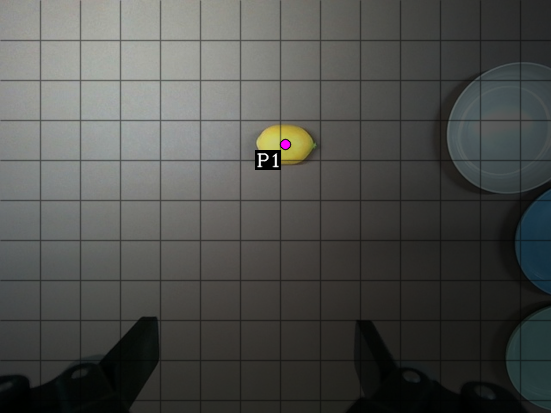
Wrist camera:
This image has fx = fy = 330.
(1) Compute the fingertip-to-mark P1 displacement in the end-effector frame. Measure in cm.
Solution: 2.2 centimeters right; 13.1 centimeters up; 35.7 centimeters forward
